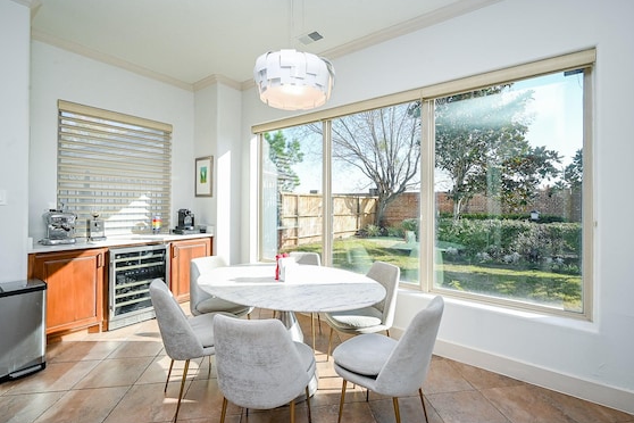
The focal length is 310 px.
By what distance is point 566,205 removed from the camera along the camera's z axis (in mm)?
2248

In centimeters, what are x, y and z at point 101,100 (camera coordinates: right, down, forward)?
(-248, -128, 359)

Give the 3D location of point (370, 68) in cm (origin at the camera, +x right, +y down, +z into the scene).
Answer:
(56, -146, 309)

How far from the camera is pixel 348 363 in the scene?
170 centimetres

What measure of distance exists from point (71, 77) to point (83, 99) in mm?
229

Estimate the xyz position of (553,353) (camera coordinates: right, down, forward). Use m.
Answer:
(1.69, 1.01, 2.15)

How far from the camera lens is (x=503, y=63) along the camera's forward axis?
2.33 metres

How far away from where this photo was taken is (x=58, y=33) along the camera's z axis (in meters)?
3.10

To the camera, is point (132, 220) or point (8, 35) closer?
point (8, 35)

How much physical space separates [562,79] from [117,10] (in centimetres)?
373

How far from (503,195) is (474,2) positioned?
159 centimetres

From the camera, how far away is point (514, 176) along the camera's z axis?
2.44 m

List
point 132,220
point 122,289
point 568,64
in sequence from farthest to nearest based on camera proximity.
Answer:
point 132,220
point 122,289
point 568,64

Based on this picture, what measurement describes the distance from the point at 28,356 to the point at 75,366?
0.31 m

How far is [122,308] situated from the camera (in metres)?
3.32

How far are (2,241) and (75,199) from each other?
1.07 m

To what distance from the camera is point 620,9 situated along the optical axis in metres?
1.91

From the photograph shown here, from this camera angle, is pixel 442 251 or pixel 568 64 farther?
pixel 442 251

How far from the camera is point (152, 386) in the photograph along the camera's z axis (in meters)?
2.25

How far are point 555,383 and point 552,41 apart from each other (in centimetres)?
245

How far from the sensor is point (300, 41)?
10.4 feet

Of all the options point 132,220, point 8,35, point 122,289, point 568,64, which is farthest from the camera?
point 132,220
